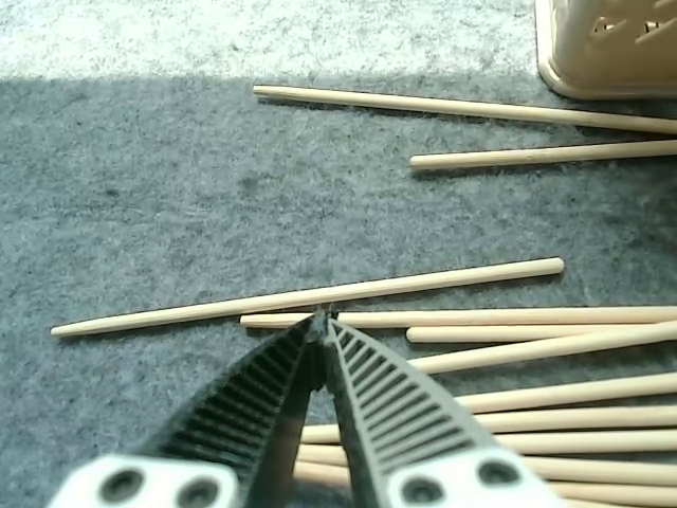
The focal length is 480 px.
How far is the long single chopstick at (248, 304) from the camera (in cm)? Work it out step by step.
Physical size ≈ 19.2 cm
Edge pixels: (50, 331), (562, 264)
Apparent size = √((562 − 50)² + (331 − 264)²) = 516 px
Distance = focal length × physical size / apparent size = 480 × 19.2 / 516 = 17.9 cm
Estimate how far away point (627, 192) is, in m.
0.18
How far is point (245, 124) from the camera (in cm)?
21.8
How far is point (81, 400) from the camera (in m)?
0.18
